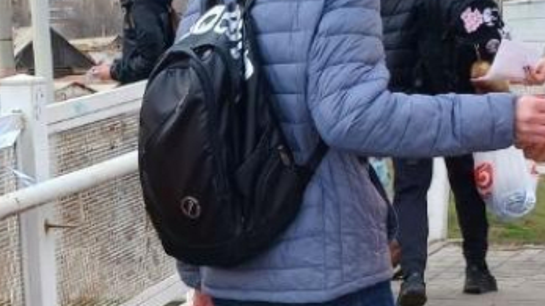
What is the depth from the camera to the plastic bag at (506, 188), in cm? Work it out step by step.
Opposite edges: (507, 148), (507, 220)
Actual size parallel to the image plane: about 28.9 cm
Apparent size = 220 - 148 = 72 px
Focal length: about 1280 px
Depth = focal length * actual size / apparent size = 1280 * 28.9 / 72 = 513.8 cm
